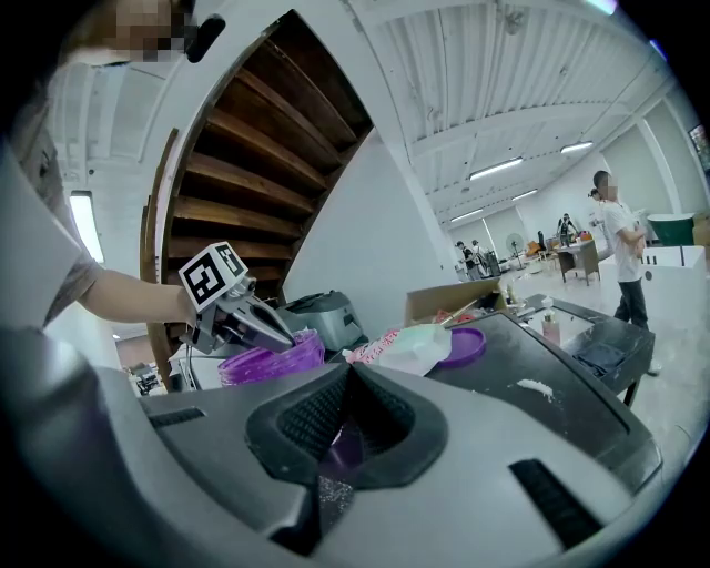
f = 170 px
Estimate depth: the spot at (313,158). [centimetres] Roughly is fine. 125 centimetres
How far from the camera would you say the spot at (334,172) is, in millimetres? 1492 millimetres
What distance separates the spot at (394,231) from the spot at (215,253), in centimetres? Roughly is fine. 140 centimetres
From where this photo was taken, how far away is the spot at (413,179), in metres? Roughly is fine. 1.72 metres
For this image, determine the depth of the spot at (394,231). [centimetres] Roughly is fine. 141 centimetres
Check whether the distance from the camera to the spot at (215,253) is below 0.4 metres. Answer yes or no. yes
